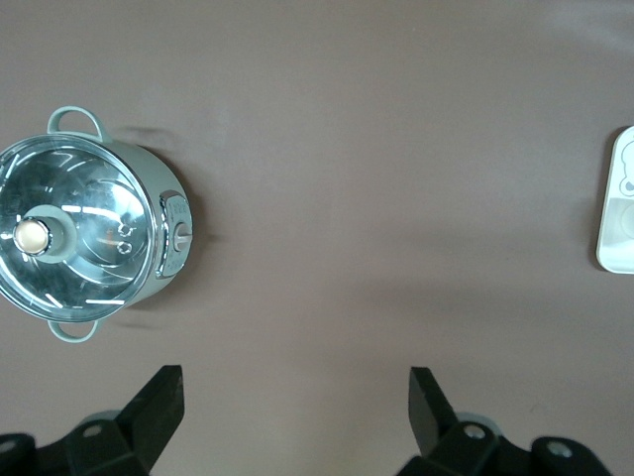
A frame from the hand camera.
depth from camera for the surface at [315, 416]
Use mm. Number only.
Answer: 647
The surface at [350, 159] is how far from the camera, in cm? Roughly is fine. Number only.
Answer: 59
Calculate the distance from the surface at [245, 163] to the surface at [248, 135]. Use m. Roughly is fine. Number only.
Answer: 0.04
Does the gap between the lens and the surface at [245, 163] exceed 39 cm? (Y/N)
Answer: Y.
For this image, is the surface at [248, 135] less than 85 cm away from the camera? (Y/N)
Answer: Y.
